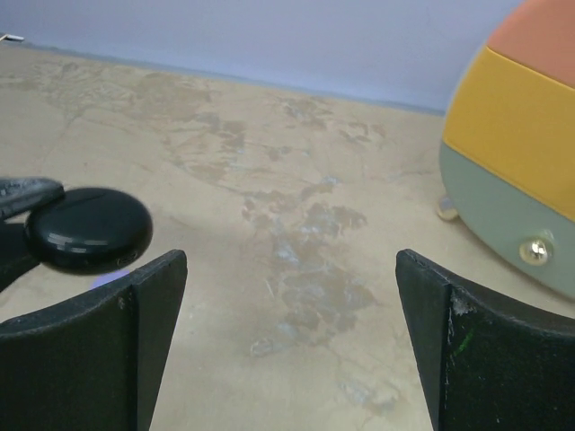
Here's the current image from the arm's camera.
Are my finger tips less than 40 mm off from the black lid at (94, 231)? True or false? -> false
